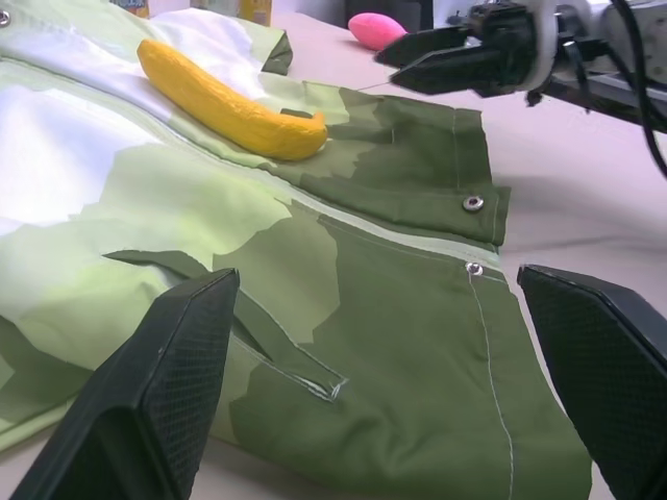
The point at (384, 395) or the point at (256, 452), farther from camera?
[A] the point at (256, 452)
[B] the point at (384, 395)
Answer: B
